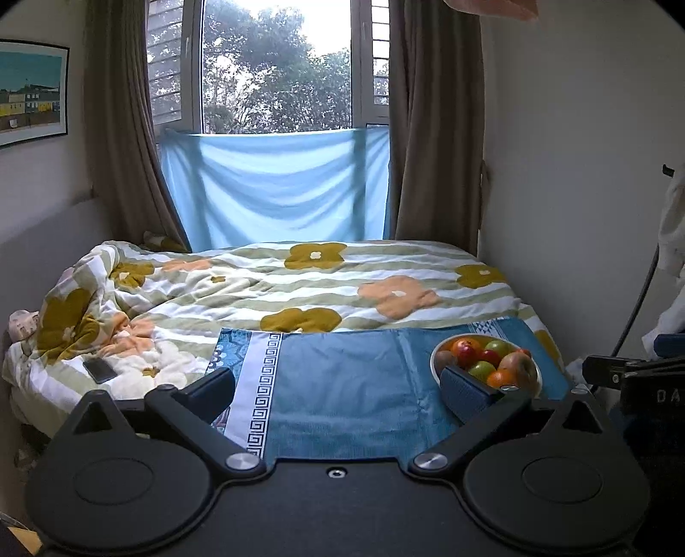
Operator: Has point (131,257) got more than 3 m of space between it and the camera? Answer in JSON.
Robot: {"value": false}
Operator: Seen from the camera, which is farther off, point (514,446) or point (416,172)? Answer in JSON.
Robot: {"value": "point (416,172)"}
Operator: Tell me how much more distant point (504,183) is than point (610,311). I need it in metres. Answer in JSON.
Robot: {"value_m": 0.57}
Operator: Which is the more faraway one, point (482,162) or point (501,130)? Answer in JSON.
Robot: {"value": "point (482,162)"}
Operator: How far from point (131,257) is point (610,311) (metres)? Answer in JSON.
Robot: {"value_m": 2.01}
